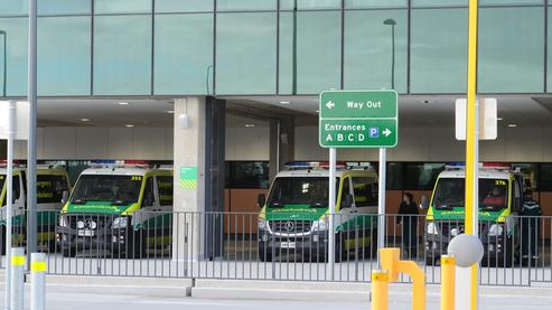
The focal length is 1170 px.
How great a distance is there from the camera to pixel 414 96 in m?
26.7

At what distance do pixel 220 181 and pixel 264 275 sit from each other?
6912 millimetres

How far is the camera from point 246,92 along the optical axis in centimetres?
2707

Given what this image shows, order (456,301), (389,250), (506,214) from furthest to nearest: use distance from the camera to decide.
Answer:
(506,214) → (456,301) → (389,250)

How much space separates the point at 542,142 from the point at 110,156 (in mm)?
15210

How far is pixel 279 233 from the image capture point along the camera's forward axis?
2656 cm

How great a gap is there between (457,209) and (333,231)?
642 cm

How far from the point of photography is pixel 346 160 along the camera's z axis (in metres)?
39.9

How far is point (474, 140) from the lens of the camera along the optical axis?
45.5 feet

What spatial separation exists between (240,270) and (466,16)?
7480 millimetres

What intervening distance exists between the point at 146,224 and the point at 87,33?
4.84 m

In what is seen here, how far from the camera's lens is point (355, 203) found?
2924 centimetres

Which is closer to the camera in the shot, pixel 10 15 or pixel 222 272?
pixel 222 272

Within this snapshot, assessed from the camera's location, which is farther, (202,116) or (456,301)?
(202,116)

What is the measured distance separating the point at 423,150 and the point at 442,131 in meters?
0.90

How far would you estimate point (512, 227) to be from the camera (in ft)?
81.6

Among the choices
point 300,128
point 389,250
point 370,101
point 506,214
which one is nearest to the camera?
point 389,250

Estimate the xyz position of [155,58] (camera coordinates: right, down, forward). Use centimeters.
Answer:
(-284, -226, 2749)

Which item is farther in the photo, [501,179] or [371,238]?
[501,179]

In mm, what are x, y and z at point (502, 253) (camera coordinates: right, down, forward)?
(4775, 2080, 24860)

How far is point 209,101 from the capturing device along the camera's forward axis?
2770 centimetres

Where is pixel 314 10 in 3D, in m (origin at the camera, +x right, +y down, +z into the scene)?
(0.86, -3.27, 26.62)

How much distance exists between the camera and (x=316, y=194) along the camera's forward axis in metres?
28.3
